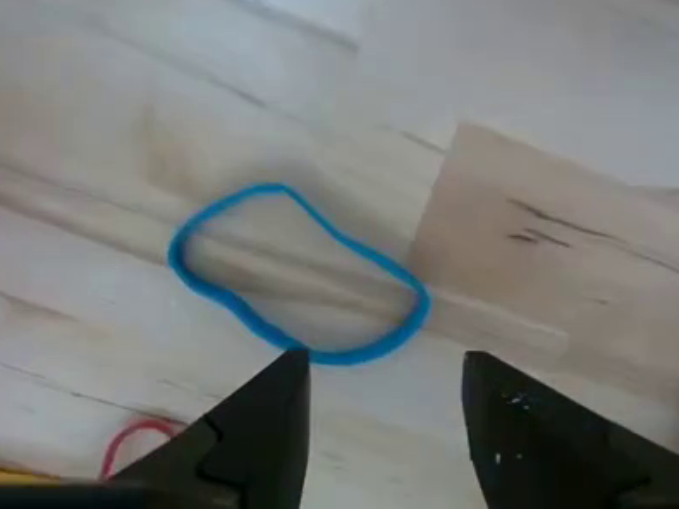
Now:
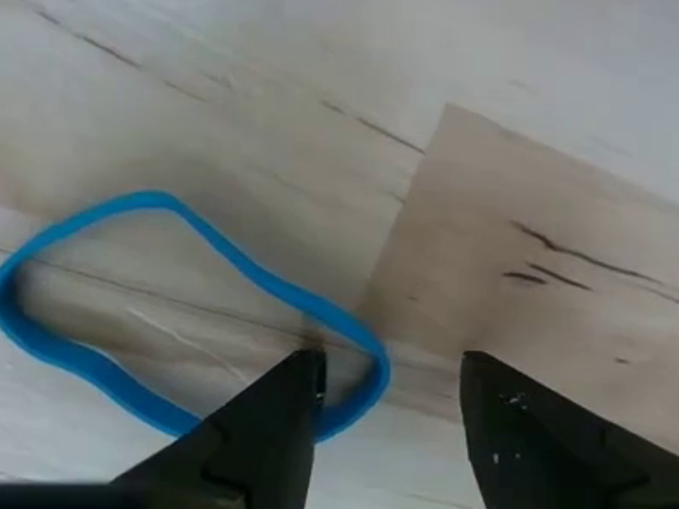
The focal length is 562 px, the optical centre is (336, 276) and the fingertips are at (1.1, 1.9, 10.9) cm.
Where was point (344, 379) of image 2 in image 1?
[396, 312]
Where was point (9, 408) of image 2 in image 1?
[175, 333]
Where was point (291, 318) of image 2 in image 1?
[361, 268]
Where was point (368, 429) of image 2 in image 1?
[412, 351]
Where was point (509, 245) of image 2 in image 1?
[510, 215]
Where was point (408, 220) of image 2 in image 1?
[438, 199]
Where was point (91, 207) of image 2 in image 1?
[232, 194]
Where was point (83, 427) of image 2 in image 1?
[223, 345]
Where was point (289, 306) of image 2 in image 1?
[360, 260]
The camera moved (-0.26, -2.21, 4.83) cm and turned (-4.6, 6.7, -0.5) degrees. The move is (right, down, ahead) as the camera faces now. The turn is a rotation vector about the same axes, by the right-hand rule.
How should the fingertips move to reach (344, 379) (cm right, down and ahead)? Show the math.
In image 1: (396, 312)
Lens distortion: small
Without the rotation = (396, 312) rotated by (4.6, -6.7, 0.5) degrees = (330, 267)
Parallax in y = 267 − 379 = -112 px
Pixels from centre = 267 − 276 = -9 px
Depth = (focal length × move down − pixels from centre × move ahead) ÷ parallax = (562 × (-2.21) − (-9) × 4.83) ÷ (-112) = (-1242.02 − (-43.47)) ÷ (-112) = -1198.55 ÷ (-112) = 10.7 cm
Right of the camera = (x − centre x) × depth ÷ focal length = (344 − 336) × 10.7 ÷ 562 = 0.2 cm
Down from the camera = (y − centre y) × depth ÷ focal length = (379 − 276) × 10.7 ÷ 562 = 2.0 cm
From the fingertips = (right, down, depth) − fingertips = (0.2, 2.0, 10.7) − (1.1, 1.9, 10.9) = (-0.9, 0.1, -0.2) cm
If I closed now, would that point be between the fingertips? yes
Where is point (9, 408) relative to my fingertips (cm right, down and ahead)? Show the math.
In image 1: (175, 333)
Lens distortion: small
Without the rotation = (175, 333) rotated by (4.6, -6.7, 0.5) degrees = (102, 287)
Parallax in y = 287 − 408 = -121 px
Pixels from centre = 287 − 276 = 11 px
Depth = (focal length × move down − pixels from centre × move ahead) ÷ parallax = (562 × (-2.21) − 11 × 4.83) ÷ (-121) = (-1242.02 − 53.13) ÷ (-121) = -1295.15 ÷ (-121) = 10.7 cm
Right of the camera = (x − centre x) × depth ÷ focal length = (9 − 336) × 10.7 ÷ 562 = -6.2 cm
Down from the camera = (y − centre y) × depth ÷ focal length = (408 − 276) × 10.7 ÷ 562 = 2.5 cm
From the fingertips = (right, down, depth) − fingertips = (-6.2, 2.5, 10.7) − (1.1, 1.9, 10.9) = (-7.3, 0.6, -0.2) cm
If I closed now, would that point be between the fingertips? no
